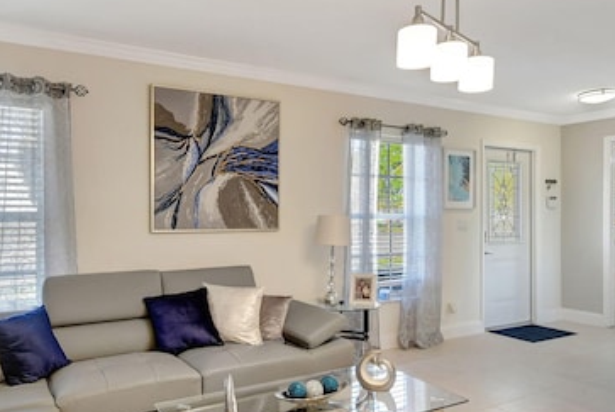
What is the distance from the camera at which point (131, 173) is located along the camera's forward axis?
3.50 metres

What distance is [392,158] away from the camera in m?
4.96

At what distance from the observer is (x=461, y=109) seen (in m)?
5.45

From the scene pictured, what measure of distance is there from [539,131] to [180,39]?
4.66 m

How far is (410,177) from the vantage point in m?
5.01

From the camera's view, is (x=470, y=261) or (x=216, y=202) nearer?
(x=216, y=202)

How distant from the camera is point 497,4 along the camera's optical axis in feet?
9.49

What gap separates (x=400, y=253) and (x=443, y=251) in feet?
1.74

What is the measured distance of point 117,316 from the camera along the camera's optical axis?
310cm

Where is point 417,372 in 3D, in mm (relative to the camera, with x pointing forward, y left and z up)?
(4169, -892, -1370)

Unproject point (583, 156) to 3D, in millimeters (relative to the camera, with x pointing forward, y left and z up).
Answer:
(6208, -3287, 595)

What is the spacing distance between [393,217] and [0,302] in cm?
345

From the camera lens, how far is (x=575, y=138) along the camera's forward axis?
6.31m

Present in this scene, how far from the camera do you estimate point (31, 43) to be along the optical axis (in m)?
3.12

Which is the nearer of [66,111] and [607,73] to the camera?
[66,111]

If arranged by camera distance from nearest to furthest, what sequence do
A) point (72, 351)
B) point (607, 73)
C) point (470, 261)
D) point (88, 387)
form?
point (88, 387) → point (72, 351) → point (607, 73) → point (470, 261)

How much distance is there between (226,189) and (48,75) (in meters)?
1.51

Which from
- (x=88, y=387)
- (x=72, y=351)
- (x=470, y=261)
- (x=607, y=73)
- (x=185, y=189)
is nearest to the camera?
(x=88, y=387)

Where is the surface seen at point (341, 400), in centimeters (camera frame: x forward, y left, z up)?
(249, -16, -97)

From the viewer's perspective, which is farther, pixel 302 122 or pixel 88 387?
pixel 302 122

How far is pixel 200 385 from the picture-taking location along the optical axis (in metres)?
2.68

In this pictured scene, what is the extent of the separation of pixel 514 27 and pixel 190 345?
114 inches

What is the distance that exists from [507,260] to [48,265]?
498 cm
